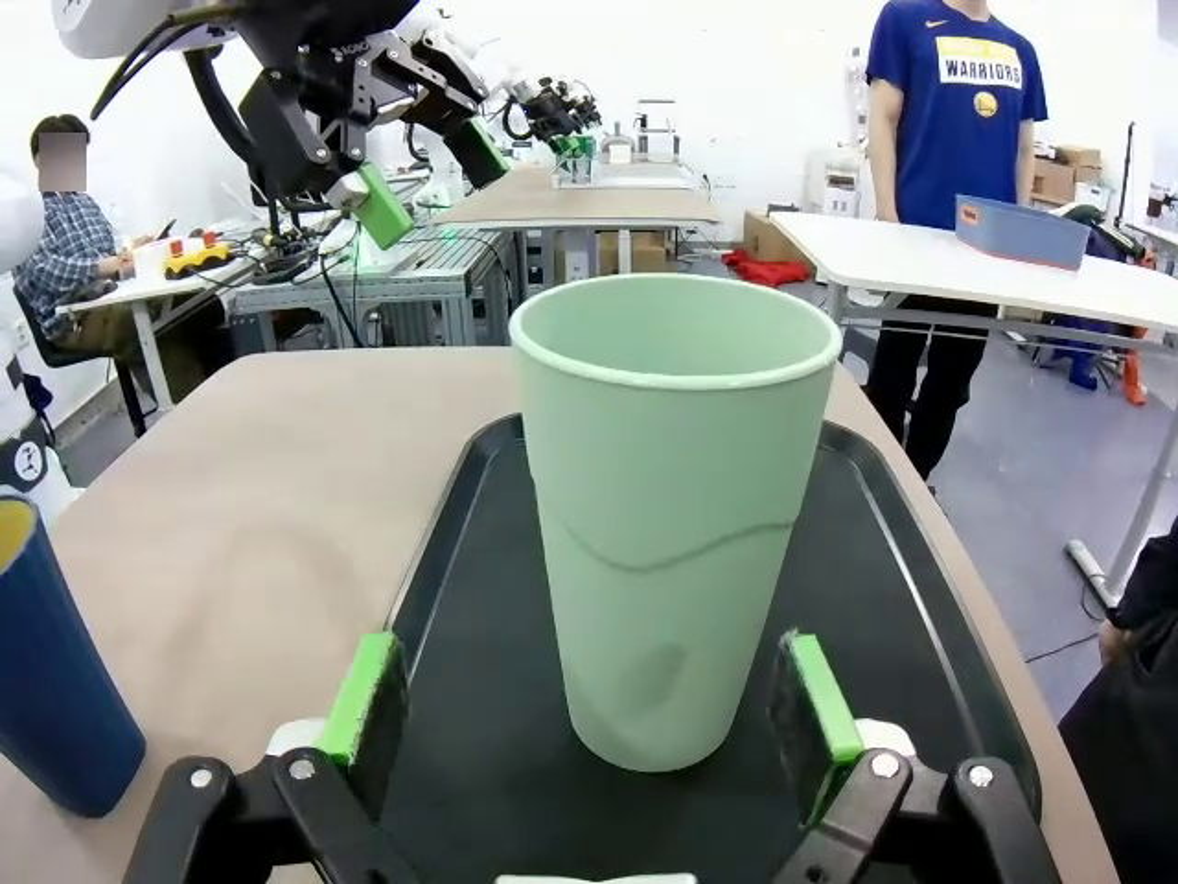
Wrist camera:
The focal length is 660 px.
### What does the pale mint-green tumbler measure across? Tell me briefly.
Somewhere near 72 mm.

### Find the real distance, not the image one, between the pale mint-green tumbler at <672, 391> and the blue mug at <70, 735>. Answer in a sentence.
That's roughly 243 mm.

